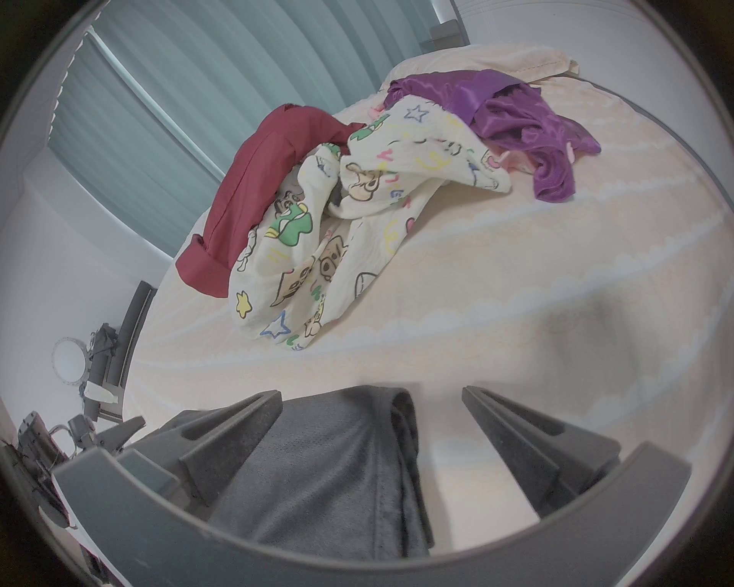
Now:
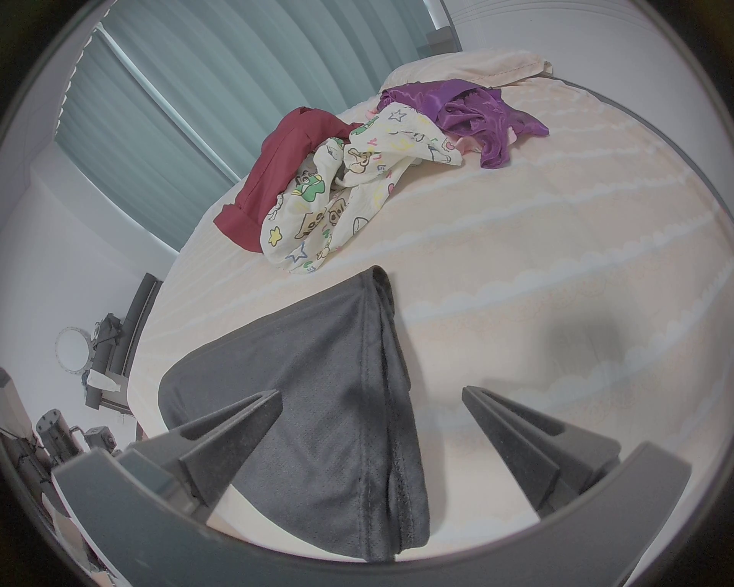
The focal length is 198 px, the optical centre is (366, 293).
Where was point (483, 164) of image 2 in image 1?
[539, 194]
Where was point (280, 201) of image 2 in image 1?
[251, 241]
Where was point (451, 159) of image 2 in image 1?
[498, 185]
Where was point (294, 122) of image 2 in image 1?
[273, 125]
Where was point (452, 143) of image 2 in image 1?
[495, 159]
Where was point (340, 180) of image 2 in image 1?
[334, 207]
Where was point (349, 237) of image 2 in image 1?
[349, 304]
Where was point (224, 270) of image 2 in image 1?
[204, 306]
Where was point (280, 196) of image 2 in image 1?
[253, 233]
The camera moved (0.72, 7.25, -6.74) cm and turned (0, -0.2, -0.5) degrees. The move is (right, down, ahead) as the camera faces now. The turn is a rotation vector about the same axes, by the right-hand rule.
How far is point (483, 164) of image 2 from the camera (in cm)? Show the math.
Match in image 1: (539, 194)
Lens distortion: too large to triangulate
Estimated depth ~ 19.3 cm
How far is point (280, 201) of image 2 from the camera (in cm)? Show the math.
Match in image 1: (251, 241)
Lens distortion: too large to triangulate
Estimated depth ~ 23.3 cm
